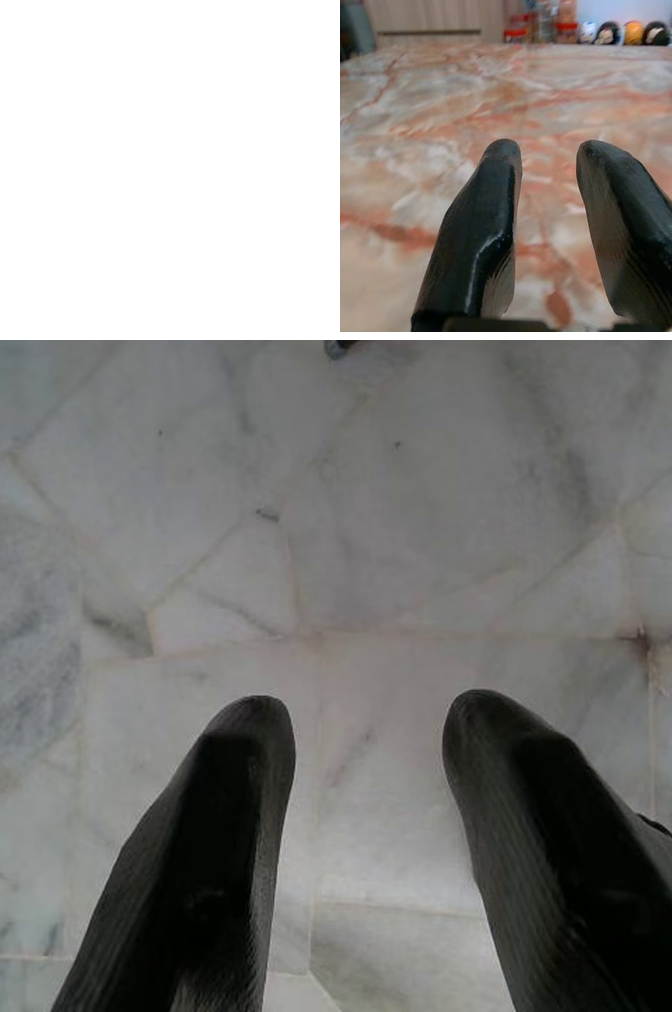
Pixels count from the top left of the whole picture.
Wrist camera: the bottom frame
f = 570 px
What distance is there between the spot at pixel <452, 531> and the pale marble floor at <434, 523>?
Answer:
2.4 centimetres.
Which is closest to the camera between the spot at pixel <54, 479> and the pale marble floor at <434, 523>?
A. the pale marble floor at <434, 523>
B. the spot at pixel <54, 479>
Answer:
A.
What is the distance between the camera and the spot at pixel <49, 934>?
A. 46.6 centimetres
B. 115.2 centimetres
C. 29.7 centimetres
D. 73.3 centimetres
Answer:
D.
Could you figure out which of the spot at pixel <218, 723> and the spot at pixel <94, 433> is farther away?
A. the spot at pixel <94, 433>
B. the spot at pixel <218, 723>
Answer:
A.
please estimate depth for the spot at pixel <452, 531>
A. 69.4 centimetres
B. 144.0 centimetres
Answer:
A.
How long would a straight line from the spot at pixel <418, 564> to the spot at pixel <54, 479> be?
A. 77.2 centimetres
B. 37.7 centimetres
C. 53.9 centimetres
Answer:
C.
